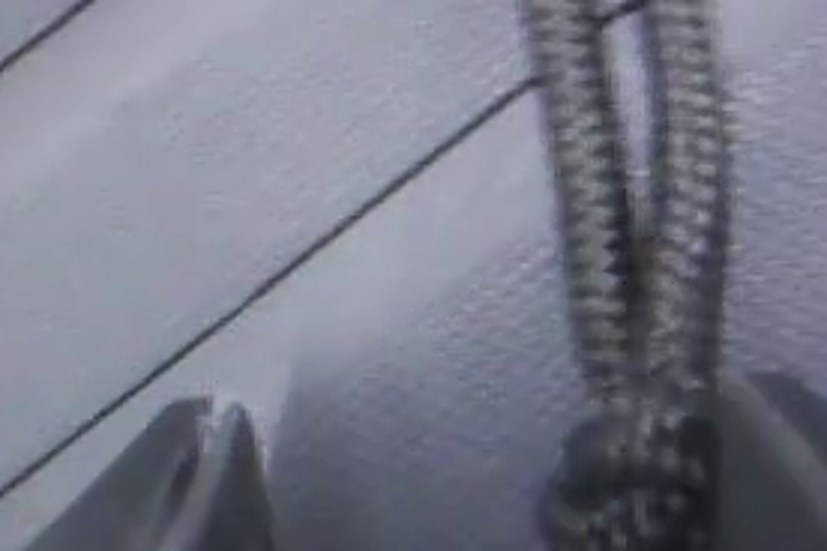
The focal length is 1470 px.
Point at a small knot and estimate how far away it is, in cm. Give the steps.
Location: (624, 504)
Edges: (564, 467), (696, 524)
Apparent size = √((696 − 564)² + (524 − 467)²) = 144 px
Real size ≈ 1.2 cm
Depth = focal length × real size ÷ apparent size = 1470 × 1.2 ÷ 144 = 12.2 cm
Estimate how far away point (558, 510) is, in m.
0.125
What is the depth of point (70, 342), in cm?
14.3
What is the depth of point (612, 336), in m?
0.129
